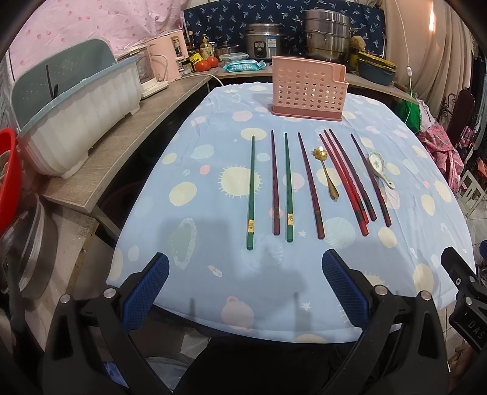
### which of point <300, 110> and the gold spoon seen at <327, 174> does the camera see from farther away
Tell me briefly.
Point <300, 110> is more distant.

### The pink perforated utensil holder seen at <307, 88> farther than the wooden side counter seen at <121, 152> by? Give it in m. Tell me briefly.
That's about 0.048 metres.

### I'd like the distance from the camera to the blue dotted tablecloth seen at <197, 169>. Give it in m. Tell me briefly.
0.316 metres from the camera.

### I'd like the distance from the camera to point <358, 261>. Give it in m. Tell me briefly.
It's about 0.189 metres away.

